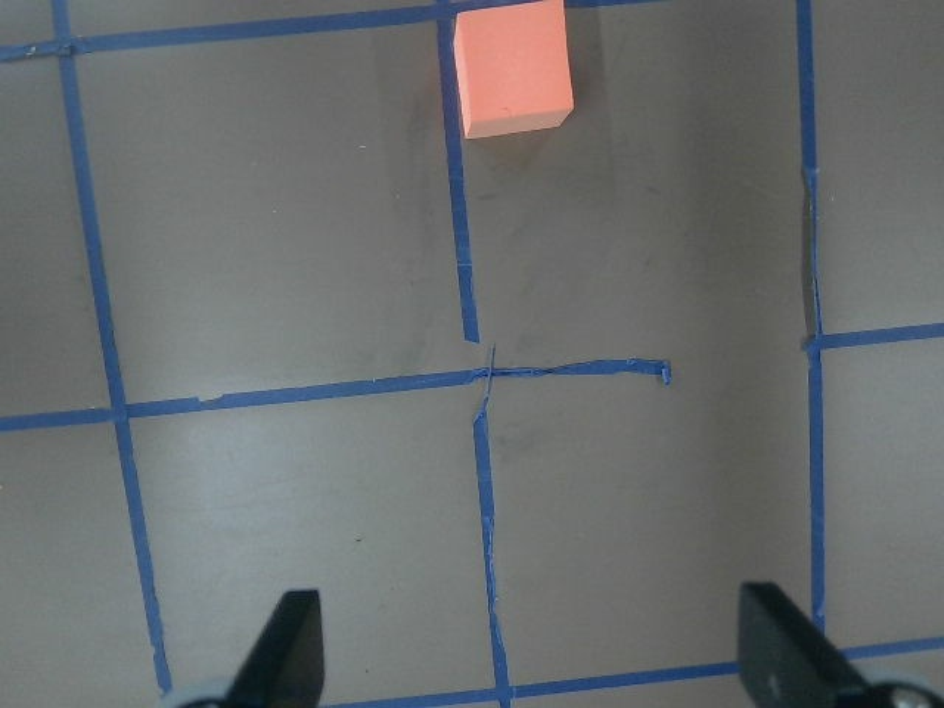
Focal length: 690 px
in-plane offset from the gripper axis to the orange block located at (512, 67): 0.7 cm right; 19.8 cm up
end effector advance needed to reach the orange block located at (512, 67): 25.4 cm
